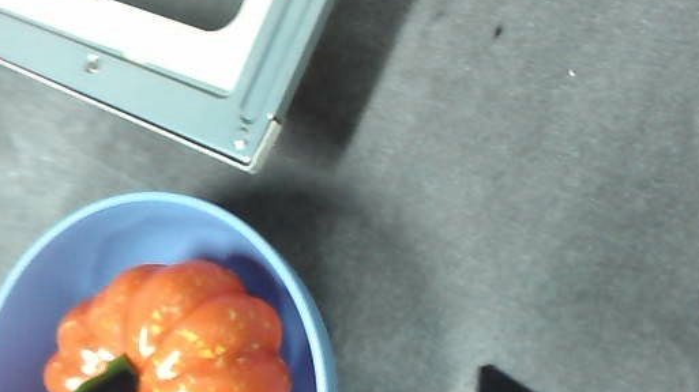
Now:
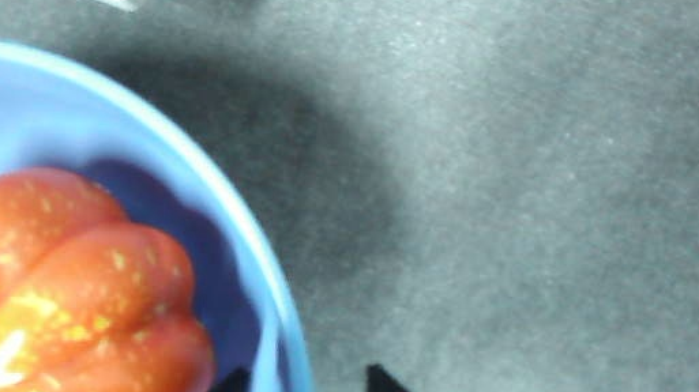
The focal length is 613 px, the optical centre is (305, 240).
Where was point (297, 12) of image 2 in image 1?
[363, 163]
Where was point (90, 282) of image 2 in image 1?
[216, 325]
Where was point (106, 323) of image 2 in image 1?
[223, 349]
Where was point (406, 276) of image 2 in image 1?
[429, 342]
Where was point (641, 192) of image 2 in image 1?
[598, 291]
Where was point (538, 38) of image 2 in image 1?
[523, 181]
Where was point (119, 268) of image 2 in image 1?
[232, 319]
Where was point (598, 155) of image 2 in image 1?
[566, 263]
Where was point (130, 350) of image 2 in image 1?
[234, 366]
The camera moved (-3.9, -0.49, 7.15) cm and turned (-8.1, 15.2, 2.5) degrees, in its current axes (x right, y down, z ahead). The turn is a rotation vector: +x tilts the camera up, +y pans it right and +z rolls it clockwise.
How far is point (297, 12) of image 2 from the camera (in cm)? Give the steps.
Match in image 1: (363, 163)
Lens distortion: small
With the camera's turn undone = (363, 163) rotated by (8.1, -15.2, -2.5) degrees = (193, 72)
Parallax in x = 193 - 297 = -104 px
Pixels from centre = 193 - 305 = -112 px
Depth = (focal length * move right - pixels from centre * move ahead) / parallax = (613 * (-3.9) - (-112) * 7.15) / (-104) = (-2390.7 - (-800.8)) / (-104) = -1589.9 / (-104) = 15.3 cm
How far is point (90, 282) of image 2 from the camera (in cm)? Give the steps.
Match in image 1: (216, 325)
Lens distortion: small
With the camera's turn undone = (216, 325) rotated by (8.1, -15.2, -2.5) degrees = (43, 248)
Parallax in x = 43 - 90 = -47 px
Pixels from centre = 43 - 305 = -262 px
Depth = (focal length * move right - pixels from centre * move ahead) / parallax = (613 * (-3.9) - (-262) * 7.15) / (-47) = (-2390.7 - (-1873.3)) / (-47) = -517.4 / (-47) = 11.0 cm
